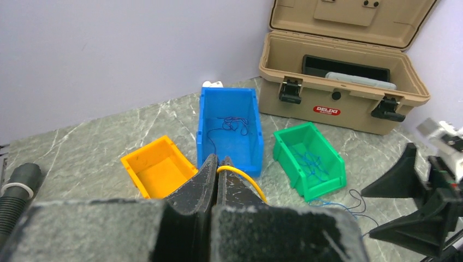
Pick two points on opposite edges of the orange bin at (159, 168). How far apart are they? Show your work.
Real size: about 12.0 cm
Opposite edges: (134, 183), (181, 152)
Apparent size = sqrt((181 - 134)^2 + (183 - 152)^2) = 56 px
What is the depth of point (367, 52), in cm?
74.3
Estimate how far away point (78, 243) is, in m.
0.031
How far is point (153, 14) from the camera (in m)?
0.598
